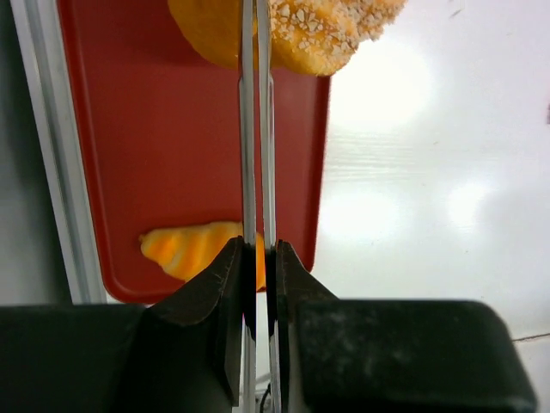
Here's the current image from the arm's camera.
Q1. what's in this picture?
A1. a gripper with thin metal fingers reaches over a red tray on a shiny white surface, with a bread-like item sprinkled with white bits at the top and a ridged, golden pastry-looking piece lower down.

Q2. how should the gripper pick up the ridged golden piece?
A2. gently, around its middle, without squeezing hard

Q3. Tell me how far into the scene pixel column 136, row 41 sits, measured from the camera. (in metres) Reply in plain English.
A3. I'd say 0.271 m.

Q4. what is distance of the tray at column 172, row 146 to the camera
(in metres) Reply in plain English.
A4. The camera is 0.310 m from the tray at column 172, row 146.

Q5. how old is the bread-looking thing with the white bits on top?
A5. can't tell its age from a photo.

Q6. Let me know the depth of pixel column 156, row 249. (in metres) Reply in plain English.
A6. Around 0.317 m.

Q7. How far does pixel column 316, row 185 lie from the point of view of this shot? (in metres) Reply in plain English.
A7. Around 0.355 m.

